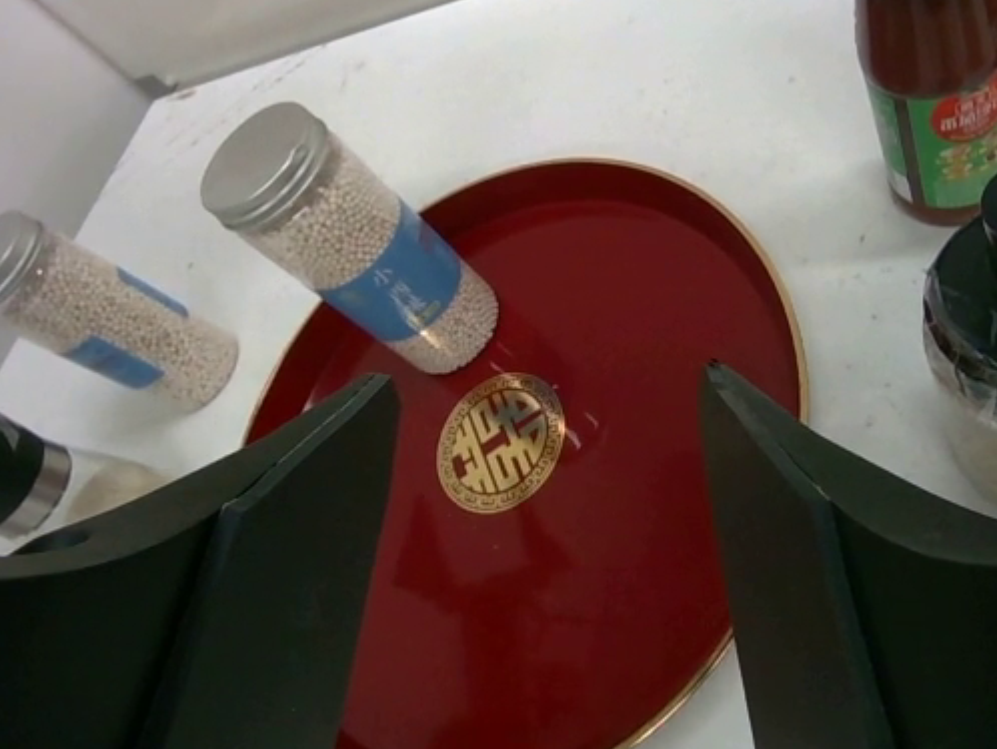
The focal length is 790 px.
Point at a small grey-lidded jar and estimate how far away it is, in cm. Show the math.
Location: (23, 273)
Edge pixels: (71, 360), (117, 266)
Apparent size = √((117 - 71)² + (360 - 266)²) = 105 px
Real size ≈ 5.8 cm
Distance from the camera = focal length · real size / apparent size = 790 · 5.8 / 105 = 43.6 cm
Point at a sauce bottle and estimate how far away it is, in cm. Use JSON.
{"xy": [939, 23], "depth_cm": 24.6}
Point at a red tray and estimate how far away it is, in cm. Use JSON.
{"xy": [543, 619], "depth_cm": 32.0}
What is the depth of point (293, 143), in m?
0.308
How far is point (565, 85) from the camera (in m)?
0.499
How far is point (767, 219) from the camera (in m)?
0.375
